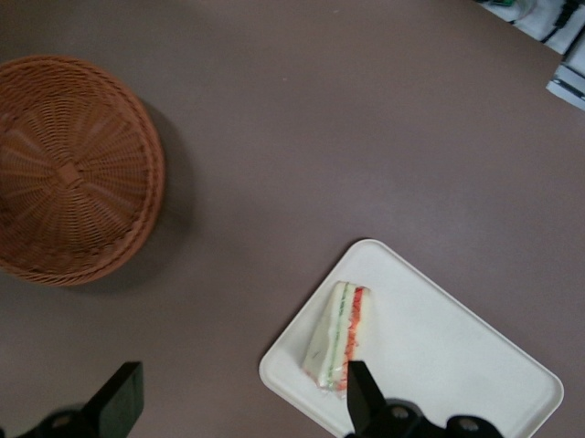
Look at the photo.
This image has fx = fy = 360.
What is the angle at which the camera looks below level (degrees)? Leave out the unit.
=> 85
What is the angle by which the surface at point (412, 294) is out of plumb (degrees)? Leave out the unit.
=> 89
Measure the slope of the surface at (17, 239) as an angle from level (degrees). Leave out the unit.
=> 43
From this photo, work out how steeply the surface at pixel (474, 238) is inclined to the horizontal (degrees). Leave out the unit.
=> 0
